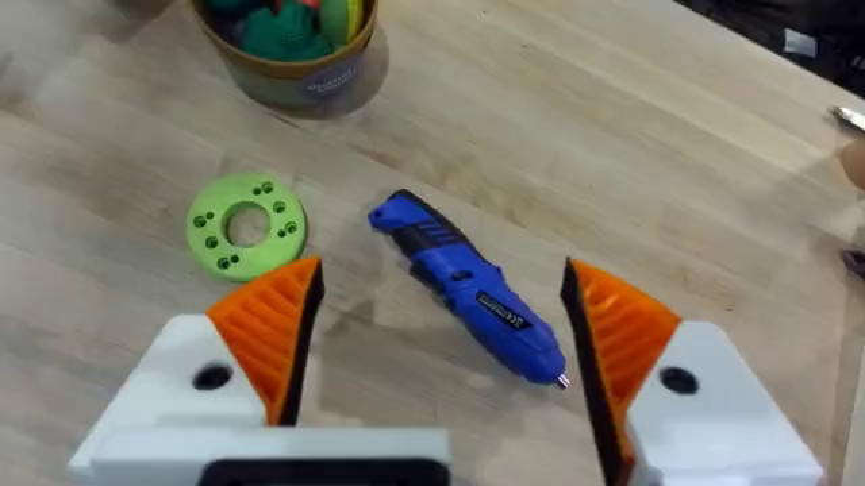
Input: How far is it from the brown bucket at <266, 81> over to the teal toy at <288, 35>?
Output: approx. 3.9 cm
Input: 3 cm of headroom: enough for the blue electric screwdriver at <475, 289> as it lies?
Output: no
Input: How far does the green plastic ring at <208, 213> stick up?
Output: approx. 1.7 cm
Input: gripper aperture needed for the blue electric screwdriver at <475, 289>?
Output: approx. 5.3 cm
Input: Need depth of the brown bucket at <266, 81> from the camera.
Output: approx. 38.3 cm
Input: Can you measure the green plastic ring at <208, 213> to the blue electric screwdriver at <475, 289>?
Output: approx. 22.4 cm
